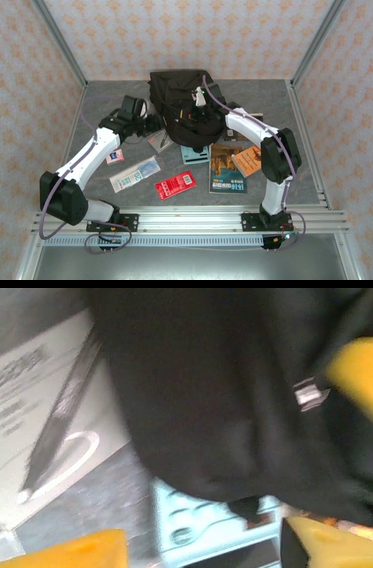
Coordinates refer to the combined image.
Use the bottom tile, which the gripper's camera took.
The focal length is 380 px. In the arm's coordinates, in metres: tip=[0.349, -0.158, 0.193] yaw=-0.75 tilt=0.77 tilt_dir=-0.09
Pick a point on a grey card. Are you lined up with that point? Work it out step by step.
Grey card: pixel (3, 427)
Spot straight below the gripper: (48, 459)
Gap right in the image: about -0.023 m
Gap up in the image: about 0.020 m
Image right, in the arm's axes = (cos(yaw), sin(yaw)) = (cos(-0.75), sin(-0.75)) = (0.732, -0.682)
Image up, in the arm's axes = (-sin(yaw), cos(yaw)) = (0.682, 0.732)
Move = gap right * image right + gap up * image up = -0.023 * (0.732, -0.682) + 0.020 * (0.682, 0.732) = (-0.003, 0.030) m
New position = tip + move = (0.349, -0.158) + (-0.003, 0.030) = (0.346, -0.128) m
Length of the move = sqrt((-0.003)^2 + 0.030^2) = 0.030 m
Lined up (within 0.02 m)? 0.030 >= 0.02, so no
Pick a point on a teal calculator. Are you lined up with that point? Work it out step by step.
Teal calculator: pixel (212, 551)
Spot straight below the gripper: (48, 459)
Gap right in the image: about 0.121 m
Gap up in the image: about -0.086 m
Image right, in the arm's axes = (cos(yaw), sin(yaw)) = (cos(-0.75), sin(-0.75)) = (0.732, -0.682)
Image up, in the arm's axes = (-sin(yaw), cos(yaw)) = (0.682, 0.732)
Move = gap right * image right + gap up * image up = 0.121 * (0.732, -0.682) + (-0.086) * (0.682, 0.732) = (0.030, -0.145) m
New position = tip + move = (0.349, -0.158) + (0.030, -0.145) = (0.379, -0.303) m
Length of the move = sqrt(0.030^2 + (-0.145)^2) = 0.148 m
Lined up (within 0.02 m)? 0.148 >= 0.02, so no
